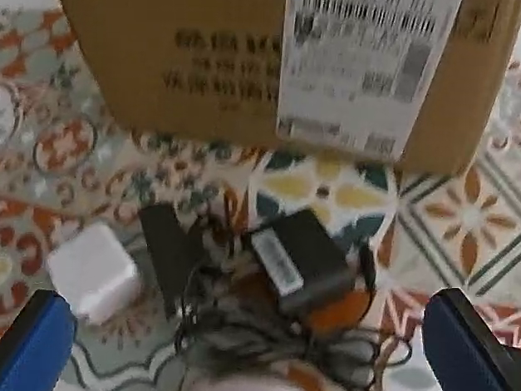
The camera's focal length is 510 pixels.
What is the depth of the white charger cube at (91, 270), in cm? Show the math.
True size: about 4.8 cm
Edge pixels: (69, 239), (119, 310)
Size in pixels = sqrt((119 - 69)^2 + (310 - 239)^2) = 87 px
Depth = focal length * true size / size in pixels = 510 * 4.8 / 87 = 28.1 cm
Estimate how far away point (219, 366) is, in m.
0.229
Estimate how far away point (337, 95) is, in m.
0.262
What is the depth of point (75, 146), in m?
0.350
